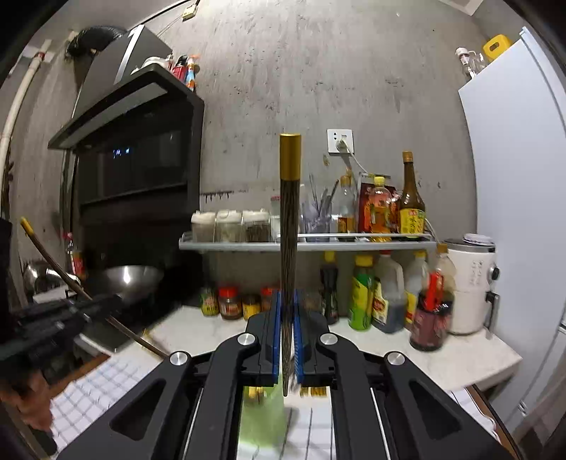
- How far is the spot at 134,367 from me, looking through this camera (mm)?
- ~393 mm
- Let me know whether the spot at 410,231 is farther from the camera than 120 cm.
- no
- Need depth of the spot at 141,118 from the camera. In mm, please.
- ~654 mm
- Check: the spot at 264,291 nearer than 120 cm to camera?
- yes
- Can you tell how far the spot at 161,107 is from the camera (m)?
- ~0.614 m
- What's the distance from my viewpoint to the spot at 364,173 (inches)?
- ~24.1 in
